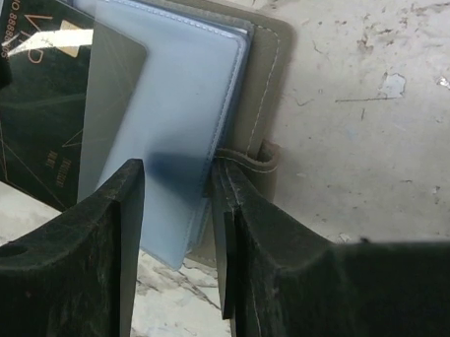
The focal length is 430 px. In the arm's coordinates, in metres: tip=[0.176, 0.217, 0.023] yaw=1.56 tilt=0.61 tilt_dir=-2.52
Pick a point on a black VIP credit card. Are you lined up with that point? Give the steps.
Black VIP credit card: pixel (28, 152)
Spot straight below the gripper: (179, 166)
Gap right in the image ≈ -0.066 m
Gap up in the image ≈ -0.006 m, after correcting for the viewing angle (in raw pixels, the point is above the landing spot)
Image right, in the arm's axes = (cos(yaw), sin(yaw)) = (cos(1.56), sin(1.56)) = (0.011, 1.000)
Image up, in the arm's axes = (-sin(yaw), cos(yaw)) = (-1.000, 0.011)
Move = gap right * image right + gap up * image up = -0.066 * (0.011, 1.000) + (-0.006) * (-1.000, 0.011) = (0.005, -0.066) m
Target = tip + move = (0.176, 0.217) + (0.005, -0.066) = (0.181, 0.151) m
Length of the move = sqrt(0.005^2 + (-0.066)^2) = 0.066 m
Lined up (within 0.02 m)? 0.066 >= 0.02, so no
